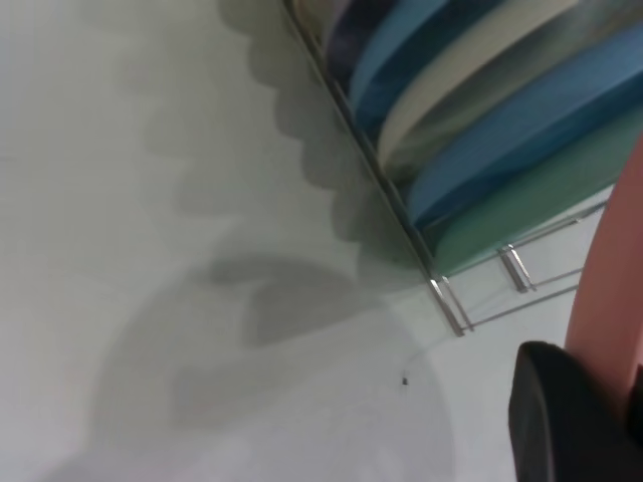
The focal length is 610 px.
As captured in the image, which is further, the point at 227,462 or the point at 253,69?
the point at 253,69

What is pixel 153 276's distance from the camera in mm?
304

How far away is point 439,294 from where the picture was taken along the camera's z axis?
407 millimetres

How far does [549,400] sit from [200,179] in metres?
0.27

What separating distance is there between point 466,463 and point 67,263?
25.4 centimetres

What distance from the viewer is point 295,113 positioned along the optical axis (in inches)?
15.52

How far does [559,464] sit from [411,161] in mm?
285

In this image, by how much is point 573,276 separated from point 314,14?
0.30 metres

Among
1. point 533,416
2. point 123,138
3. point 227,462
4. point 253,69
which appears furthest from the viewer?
point 253,69

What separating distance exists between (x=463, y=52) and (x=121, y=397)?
22.0 cm

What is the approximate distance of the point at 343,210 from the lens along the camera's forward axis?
388 millimetres

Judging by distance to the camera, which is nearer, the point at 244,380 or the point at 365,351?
the point at 244,380

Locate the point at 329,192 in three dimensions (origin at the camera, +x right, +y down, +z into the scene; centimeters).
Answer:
(0.0, -3.5, 38.7)

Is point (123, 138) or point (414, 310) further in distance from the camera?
point (414, 310)

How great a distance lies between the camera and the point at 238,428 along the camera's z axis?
0.991 feet

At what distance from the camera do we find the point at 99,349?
279 millimetres

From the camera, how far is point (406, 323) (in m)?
0.39

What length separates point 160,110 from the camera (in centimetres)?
33.9

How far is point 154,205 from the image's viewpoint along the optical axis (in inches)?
12.50

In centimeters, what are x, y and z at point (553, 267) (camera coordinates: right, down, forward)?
(17.8, 1.5, 49.2)

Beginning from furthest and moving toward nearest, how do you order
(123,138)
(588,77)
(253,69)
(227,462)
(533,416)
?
1. (253,69)
2. (123,138)
3. (227,462)
4. (588,77)
5. (533,416)

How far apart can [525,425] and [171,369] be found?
0.692 ft

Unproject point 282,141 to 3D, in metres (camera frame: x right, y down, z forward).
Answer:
(-0.028, -0.066, 0.380)
